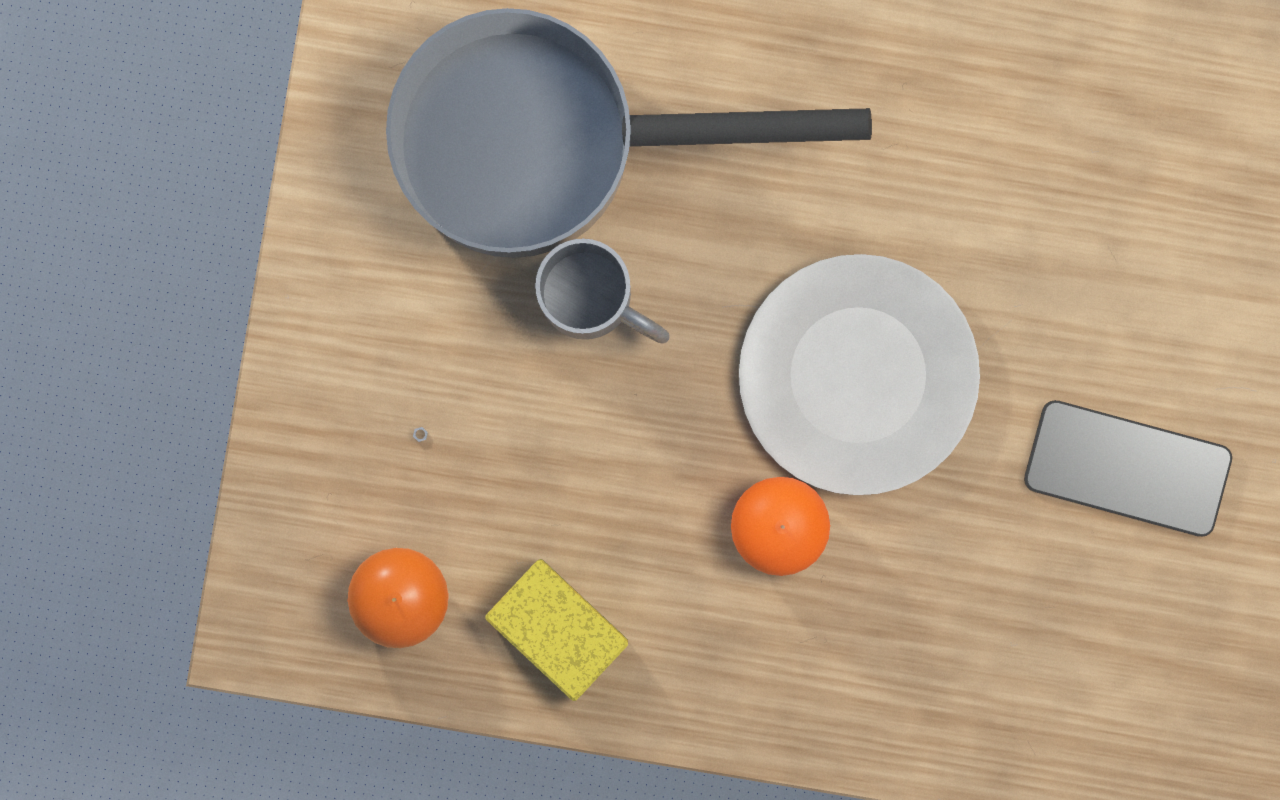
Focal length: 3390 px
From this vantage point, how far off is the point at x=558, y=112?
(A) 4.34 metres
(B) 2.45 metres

(B) 2.45 metres

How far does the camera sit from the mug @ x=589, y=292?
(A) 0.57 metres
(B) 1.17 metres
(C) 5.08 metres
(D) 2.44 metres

(D) 2.44 metres

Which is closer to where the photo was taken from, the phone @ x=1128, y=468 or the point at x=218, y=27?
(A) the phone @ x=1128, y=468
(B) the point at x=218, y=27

(A) the phone @ x=1128, y=468

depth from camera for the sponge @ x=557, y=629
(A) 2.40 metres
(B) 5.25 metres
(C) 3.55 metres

(A) 2.40 metres

